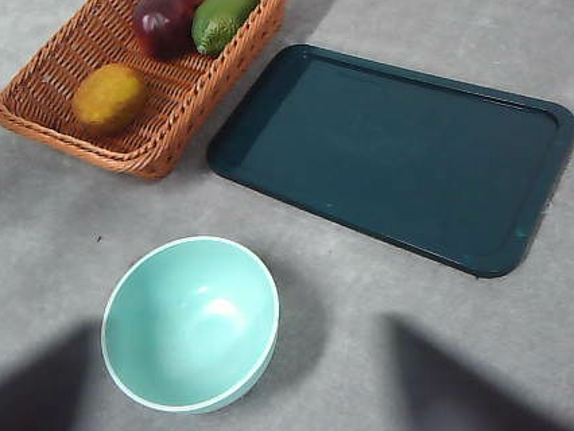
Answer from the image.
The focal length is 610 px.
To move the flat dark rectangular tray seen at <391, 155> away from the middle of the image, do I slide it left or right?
right
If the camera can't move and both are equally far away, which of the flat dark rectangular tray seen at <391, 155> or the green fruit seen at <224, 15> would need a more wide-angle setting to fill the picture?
the flat dark rectangular tray
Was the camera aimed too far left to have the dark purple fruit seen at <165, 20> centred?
no
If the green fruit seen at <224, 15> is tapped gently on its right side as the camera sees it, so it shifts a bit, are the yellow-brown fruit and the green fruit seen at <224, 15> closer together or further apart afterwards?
closer together
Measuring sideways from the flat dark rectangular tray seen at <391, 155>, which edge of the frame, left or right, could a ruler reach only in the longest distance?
left
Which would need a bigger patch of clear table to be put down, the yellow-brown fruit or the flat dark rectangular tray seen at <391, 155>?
the flat dark rectangular tray
